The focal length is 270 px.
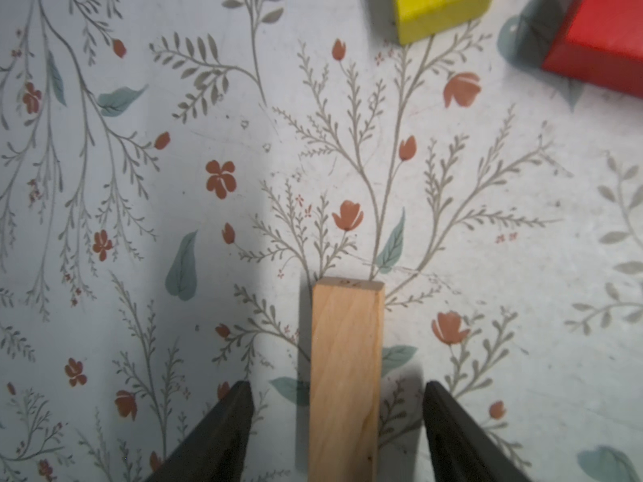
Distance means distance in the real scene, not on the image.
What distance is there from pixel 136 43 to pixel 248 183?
88 millimetres

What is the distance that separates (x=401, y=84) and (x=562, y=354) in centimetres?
10.0

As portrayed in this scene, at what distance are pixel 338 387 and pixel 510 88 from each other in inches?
4.31

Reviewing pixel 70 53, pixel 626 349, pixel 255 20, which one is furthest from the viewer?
pixel 70 53

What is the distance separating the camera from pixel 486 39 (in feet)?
0.281

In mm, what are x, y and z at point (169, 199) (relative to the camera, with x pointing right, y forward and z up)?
(-72, 133, 19)

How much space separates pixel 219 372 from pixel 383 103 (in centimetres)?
13.0

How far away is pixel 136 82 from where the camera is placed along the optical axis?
0.443ft

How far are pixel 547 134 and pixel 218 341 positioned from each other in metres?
0.149

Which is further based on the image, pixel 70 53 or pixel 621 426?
pixel 70 53

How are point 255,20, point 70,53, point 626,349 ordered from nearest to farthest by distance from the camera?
point 626,349
point 255,20
point 70,53

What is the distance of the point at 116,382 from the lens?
0.501 feet

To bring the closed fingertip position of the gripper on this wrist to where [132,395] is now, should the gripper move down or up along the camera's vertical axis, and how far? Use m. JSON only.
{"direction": "down", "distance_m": 0.027}

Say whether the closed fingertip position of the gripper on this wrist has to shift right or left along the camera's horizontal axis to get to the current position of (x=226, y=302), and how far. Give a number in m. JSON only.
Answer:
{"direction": "left", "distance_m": 0.048}

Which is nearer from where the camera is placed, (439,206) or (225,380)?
(439,206)

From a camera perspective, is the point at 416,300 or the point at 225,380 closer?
the point at 416,300

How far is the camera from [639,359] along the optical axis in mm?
77

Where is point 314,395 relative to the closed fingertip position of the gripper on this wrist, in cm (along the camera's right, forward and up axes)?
(-0.8, 0.3, -0.2)

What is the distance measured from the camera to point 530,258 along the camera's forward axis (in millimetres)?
85

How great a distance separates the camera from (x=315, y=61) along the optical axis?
105 millimetres

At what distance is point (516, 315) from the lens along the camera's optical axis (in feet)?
0.286

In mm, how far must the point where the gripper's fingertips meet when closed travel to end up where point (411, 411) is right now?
31

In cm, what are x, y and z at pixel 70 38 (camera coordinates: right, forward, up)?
(-13.0, 14.8, 9.9)

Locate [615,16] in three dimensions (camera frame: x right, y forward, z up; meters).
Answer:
(0.076, 0.065, 0.054)

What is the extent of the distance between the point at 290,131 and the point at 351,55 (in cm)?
3.5

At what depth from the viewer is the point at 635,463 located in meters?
0.079

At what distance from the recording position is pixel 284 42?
0.357 ft
